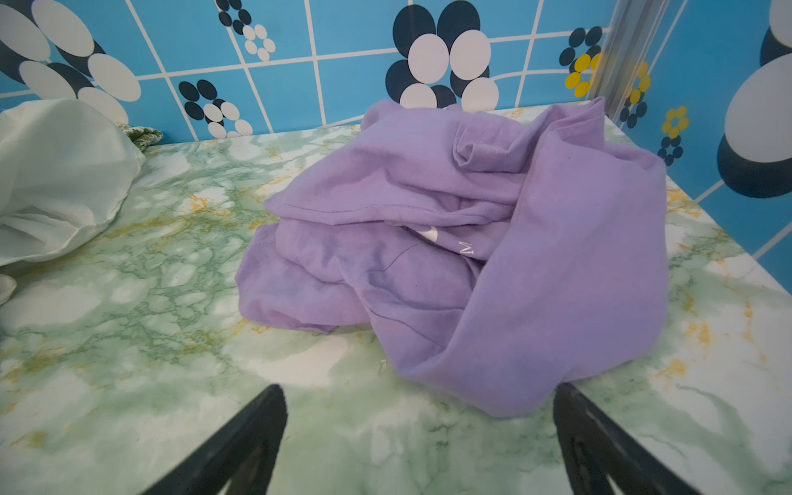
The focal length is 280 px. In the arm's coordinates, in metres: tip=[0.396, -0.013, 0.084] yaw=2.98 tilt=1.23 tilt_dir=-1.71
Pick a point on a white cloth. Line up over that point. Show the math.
White cloth: at (92, 176)
Going straight down, the gripper lands at: (421, 442)
Gap right in the picture ≈ -0.332 m
Gap up in the picture ≈ 0.214 m
Picture right, in the arm's axes = (cos(yaw), sin(yaw)) = (cos(2.98), sin(2.98)) = (-0.987, 0.161)
Picture up, in the arm's axes = (-sin(yaw), cos(yaw)) = (-0.161, -0.987)
Move = gap right · picture right + gap up · picture up = -0.332 · (-0.987, 0.161) + 0.214 · (-0.161, -0.987) = (0.293, -0.265) m
Target = tip + move = (0.396, -0.013) + (0.293, -0.265) = (0.689, -0.278) m
Length of the move = √(0.293² + (-0.265)²) = 0.395 m
Lined up already (within 0.02 m)? 0.395 ≥ 0.02, so no
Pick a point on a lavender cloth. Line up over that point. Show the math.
Lavender cloth: at (540, 200)
Going straight down, the gripper lands at: (421, 442)
Gap right in the picture ≈ 0.076 m
Gap up in the picture ≈ 0.103 m
Picture right, in the arm's axes = (cos(yaw), sin(yaw)) = (cos(2.98), sin(2.98)) = (-0.987, 0.161)
Picture up, in the arm's axes = (-sin(yaw), cos(yaw)) = (-0.161, -0.987)
Move = gap right · picture right + gap up · picture up = 0.076 · (-0.987, 0.161) + 0.103 · (-0.161, -0.987) = (-0.092, -0.089) m
Target = tip + move = (0.396, -0.013) + (-0.092, -0.089) = (0.304, -0.102) m
Length of the move = √((-0.092)² + (-0.089)²) = 0.128 m
Lined up already (within 0.02 m)? 0.128 ≥ 0.02, so no
